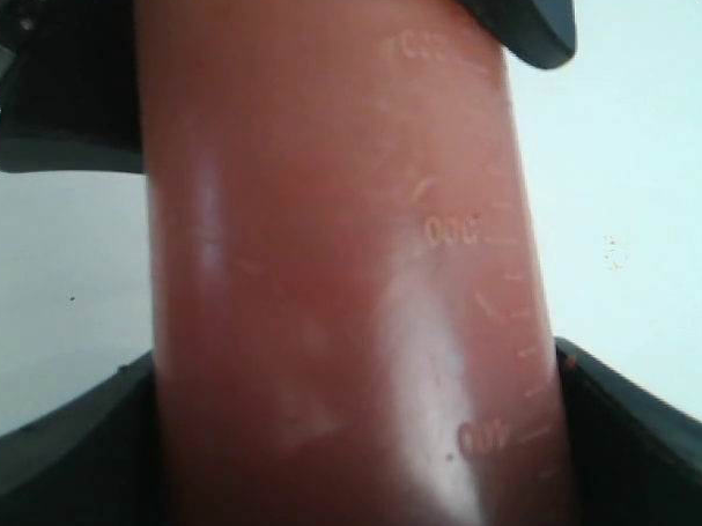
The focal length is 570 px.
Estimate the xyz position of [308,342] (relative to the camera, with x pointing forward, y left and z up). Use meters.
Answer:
(0.075, 0.006, -0.010)

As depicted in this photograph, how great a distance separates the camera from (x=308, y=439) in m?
0.077

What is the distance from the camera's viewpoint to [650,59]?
0.361 meters

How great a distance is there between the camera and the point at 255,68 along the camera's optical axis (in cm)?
8.3

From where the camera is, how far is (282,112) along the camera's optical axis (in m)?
0.081

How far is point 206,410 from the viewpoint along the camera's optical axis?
3.14 inches

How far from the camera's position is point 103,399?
88 mm

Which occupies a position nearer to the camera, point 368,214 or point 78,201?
point 368,214

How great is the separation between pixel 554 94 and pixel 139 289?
257mm

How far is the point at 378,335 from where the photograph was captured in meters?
0.077

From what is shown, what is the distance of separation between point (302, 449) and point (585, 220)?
260mm

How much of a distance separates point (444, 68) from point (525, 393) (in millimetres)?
52

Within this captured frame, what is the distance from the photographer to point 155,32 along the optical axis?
0.094 metres

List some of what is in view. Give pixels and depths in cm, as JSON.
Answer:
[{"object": "bottle", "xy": [340, 274], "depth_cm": 7.6}]

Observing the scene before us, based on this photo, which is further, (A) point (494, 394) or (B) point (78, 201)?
(B) point (78, 201)

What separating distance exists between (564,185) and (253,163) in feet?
0.863

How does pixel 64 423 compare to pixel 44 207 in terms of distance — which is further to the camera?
pixel 44 207

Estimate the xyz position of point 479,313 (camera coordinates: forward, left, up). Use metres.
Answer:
(0.084, -0.019, -0.007)
